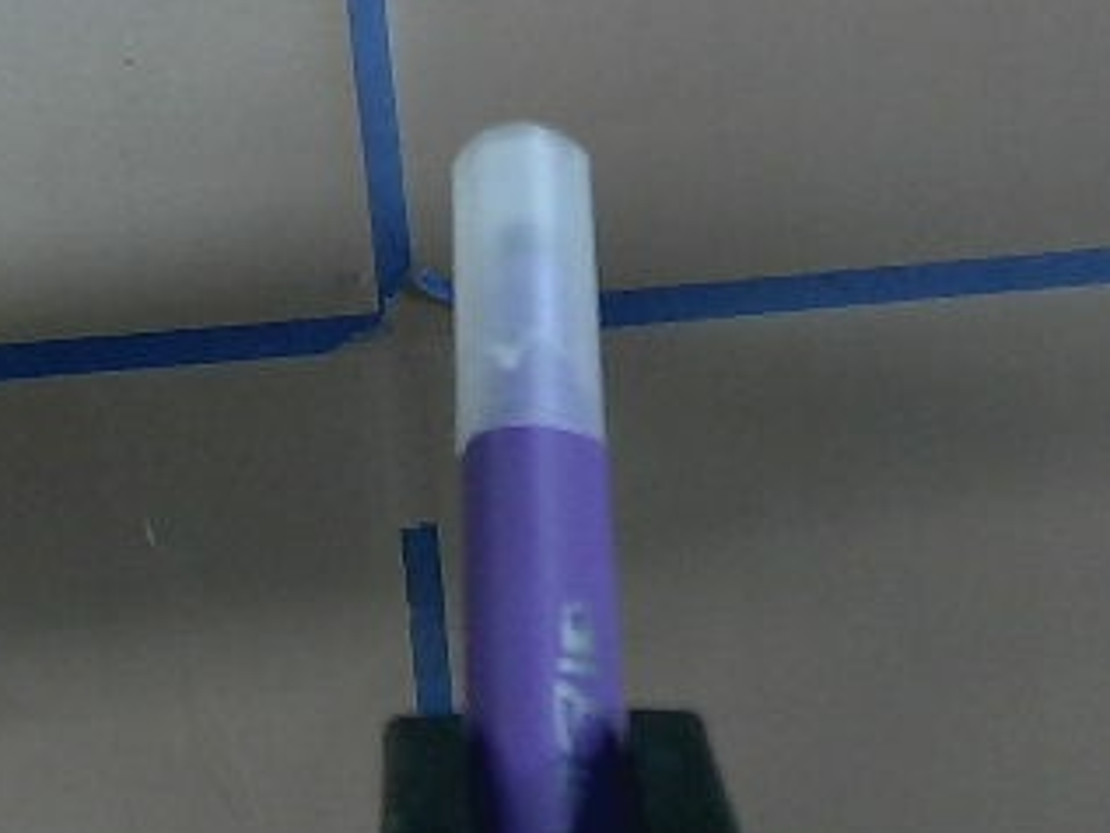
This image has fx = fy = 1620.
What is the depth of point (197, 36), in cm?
42.4
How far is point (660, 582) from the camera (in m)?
0.45
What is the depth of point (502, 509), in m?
0.16
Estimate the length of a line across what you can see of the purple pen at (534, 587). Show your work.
True size ≈ 1.4 cm
Edges: (468, 592), (615, 582)
Size in pixels = √((615 − 468)² + (592 − 582)²) = 147 px
